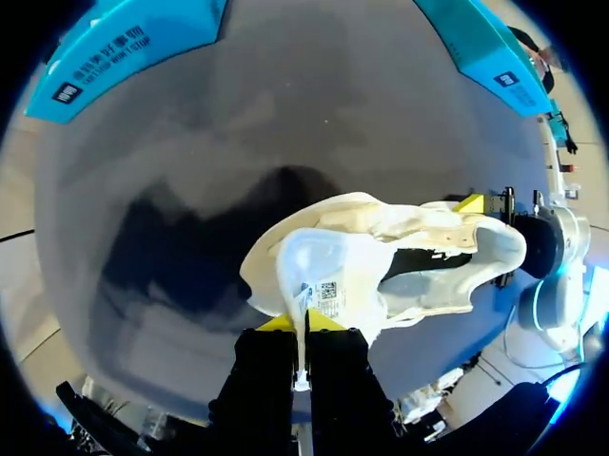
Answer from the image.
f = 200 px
1. Range to the point at <370, 101>? Roughly is fine. Say it as you would aloud.
Nineteen centimetres
2. what is distance of the point at <265, 219> to the camera
Roughly is fine. Say it as you would aloud.
Twenty centimetres
3. I need to know: is the point at <200, 388> over 50 centimetres from the camera?
No
4. How far is the point at <166, 87> from where the picture was taken? Roughly is fine. Say it as you would aloud.
Sixteen centimetres
5. Has the point at <206, 160> got more than 40 centimetres of space between it and the camera?
No
6. How far is the point at <180, 218> from the point at <265, 219>? Roughly is fine. Say it as you would aloud.
Ten centimetres
7. How far off is the point at <180, 218> from whoever took this picture? Roughly is fine. Say it as you would aloud.
Nineteen centimetres
8. Looking at this photo, what's the depth of the point at <470, 213>? Roughly is fine. Say it as you would aloud.
Sixteen centimetres
